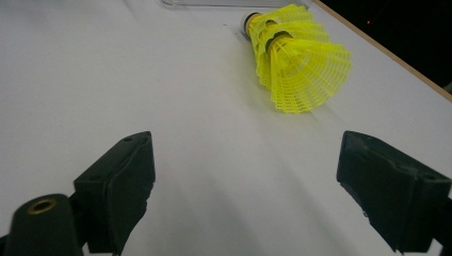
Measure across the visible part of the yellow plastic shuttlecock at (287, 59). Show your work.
Real size ≈ 6.8 cm
Endpoints: (256, 69), (339, 44)
Apparent size = sqrt((339 - 256)^2 + (69 - 44)^2) = 87 px
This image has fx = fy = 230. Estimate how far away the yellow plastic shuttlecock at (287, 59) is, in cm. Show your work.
Distance from the camera = focal length * real size / apparent size = 230 * 6.8 / 87 = 18.0 cm
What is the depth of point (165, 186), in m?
0.130
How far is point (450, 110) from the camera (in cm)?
29.4
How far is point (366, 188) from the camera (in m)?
0.079
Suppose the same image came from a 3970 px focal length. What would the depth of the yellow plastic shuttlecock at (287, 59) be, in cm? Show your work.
Distance from the camera = focal length * real size / apparent size = 3970 * 6.8 / 87 = 310.3 cm
